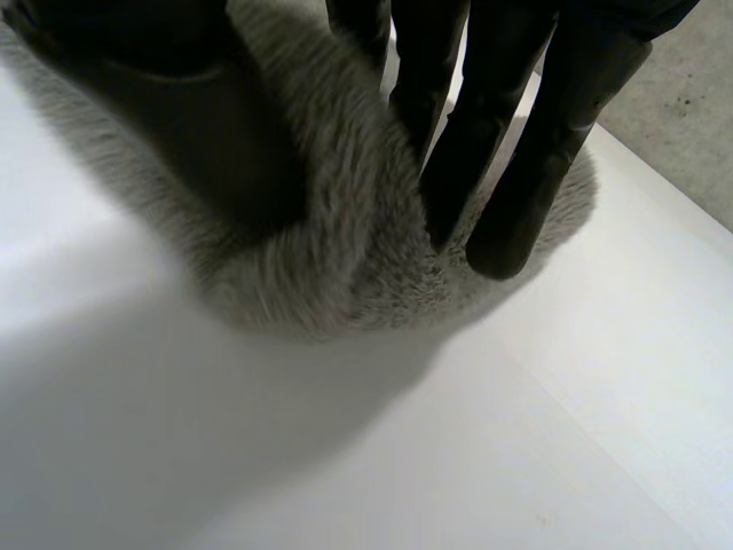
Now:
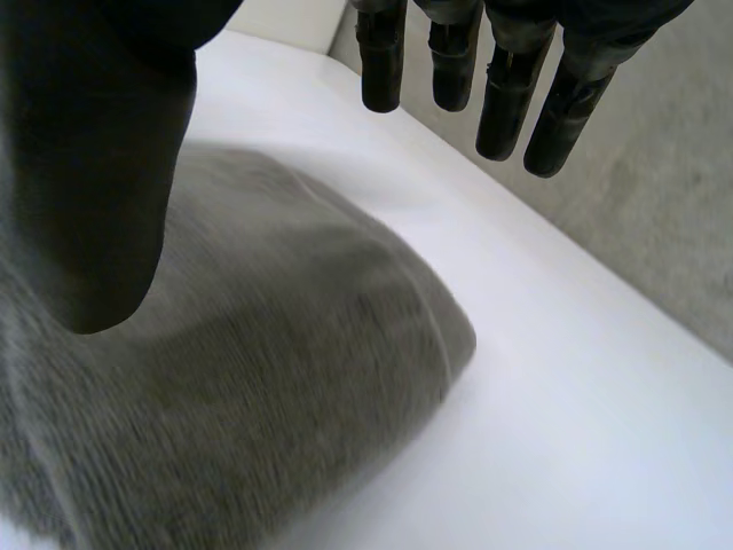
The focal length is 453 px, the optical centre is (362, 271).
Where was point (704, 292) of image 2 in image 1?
[657, 114]
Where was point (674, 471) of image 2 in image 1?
[616, 238]
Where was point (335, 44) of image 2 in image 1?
out of view
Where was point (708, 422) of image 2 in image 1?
[649, 215]
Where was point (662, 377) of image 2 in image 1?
[611, 179]
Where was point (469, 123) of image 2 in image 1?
out of view
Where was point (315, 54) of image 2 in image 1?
out of view
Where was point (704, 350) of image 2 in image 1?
[651, 171]
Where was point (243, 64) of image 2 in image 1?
out of view
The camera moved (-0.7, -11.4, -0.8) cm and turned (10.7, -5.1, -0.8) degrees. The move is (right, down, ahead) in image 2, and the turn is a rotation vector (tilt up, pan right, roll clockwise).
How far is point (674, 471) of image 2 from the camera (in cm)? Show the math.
Same point in image 1: (616, 238)
Lens distortion: small
Without the rotation = (616, 238) rotated by (-10.7, 5.1, 0.8) degrees = (673, 328)
Shift in y = 328 - 471 = -143 px
Pixels from centre = 328 - 271 = 57 px
Depth = (focal length * move down - pixels from centre * move ahead) / shift = (453 * (-11.4) - 57 * (-0.8)) / (-143) = (-5164.2 - (-45.6)) / (-143) = -5118.6 / (-143) = 35.8 cm
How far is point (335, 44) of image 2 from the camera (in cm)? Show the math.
Same point in image 1: out of view, so can't triangulate
Depth ≈ 89.5 cm
